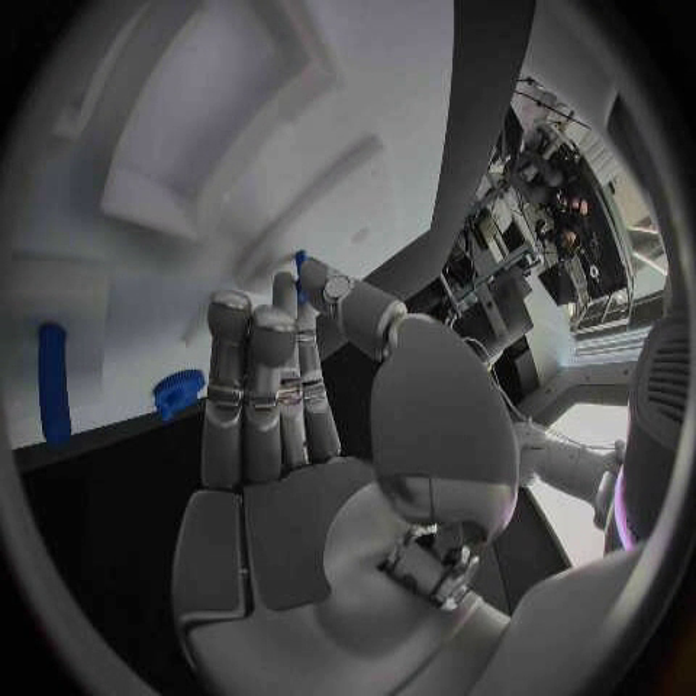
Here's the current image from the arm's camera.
point (409, 242) depth estimate - 21.8 centimetres.
point (482, 337)–point (231, 267) distance - 131.3 centimetres.
front-most of point (181, 357), point (399, 161) - Point (399, 161).
